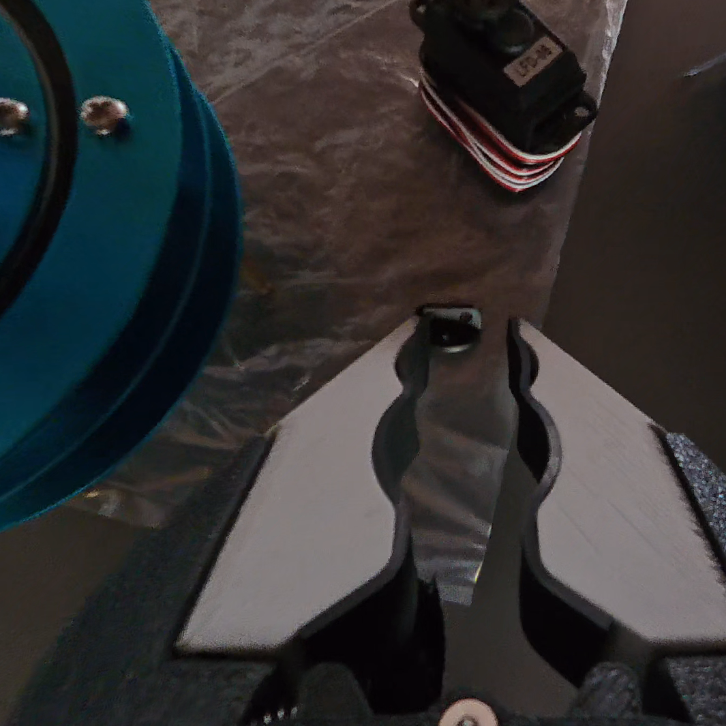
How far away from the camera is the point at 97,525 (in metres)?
0.16

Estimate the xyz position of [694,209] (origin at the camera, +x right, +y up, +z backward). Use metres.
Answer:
(0.104, 0.048, -0.154)

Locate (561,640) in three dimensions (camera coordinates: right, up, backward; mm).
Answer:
(27, -37, -68)

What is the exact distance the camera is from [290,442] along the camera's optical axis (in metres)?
0.10

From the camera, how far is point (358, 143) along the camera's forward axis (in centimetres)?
17.5

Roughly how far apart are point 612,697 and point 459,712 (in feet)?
0.05

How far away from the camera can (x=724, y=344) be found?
0.474 feet

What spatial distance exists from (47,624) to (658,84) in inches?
9.24

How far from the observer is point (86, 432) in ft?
0.33

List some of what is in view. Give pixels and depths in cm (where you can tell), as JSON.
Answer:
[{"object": "black servo", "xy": [502, 70], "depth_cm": 12.9}, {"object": "clear plastic bag", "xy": [318, 7]}]

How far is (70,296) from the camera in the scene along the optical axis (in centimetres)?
9.2

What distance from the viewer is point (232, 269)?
0.12 metres

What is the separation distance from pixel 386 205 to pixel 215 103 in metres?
0.06

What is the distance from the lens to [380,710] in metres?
0.14
